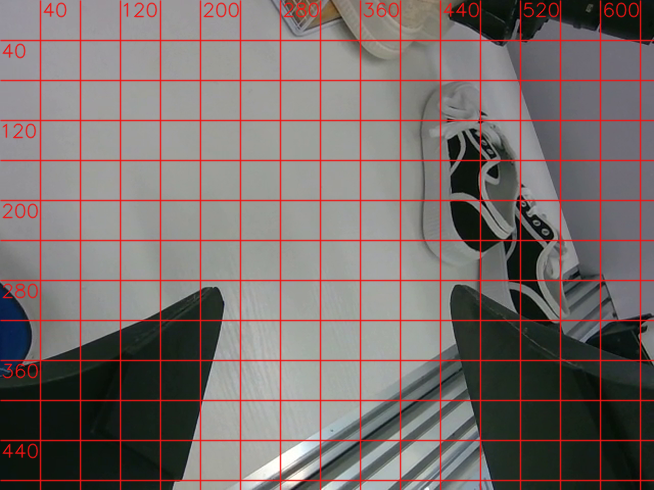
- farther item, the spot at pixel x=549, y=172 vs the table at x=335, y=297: The spot at pixel x=549, y=172.
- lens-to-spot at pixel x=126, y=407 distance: 84 mm.
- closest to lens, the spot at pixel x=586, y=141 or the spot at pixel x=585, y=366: The spot at pixel x=585, y=366.
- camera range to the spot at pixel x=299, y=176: 376 mm.
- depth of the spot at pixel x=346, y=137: 421 mm.
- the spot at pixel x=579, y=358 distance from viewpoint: 79 mm.
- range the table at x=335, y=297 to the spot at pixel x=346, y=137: 171 mm.
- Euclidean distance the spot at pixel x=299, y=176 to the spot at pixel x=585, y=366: 324 mm.
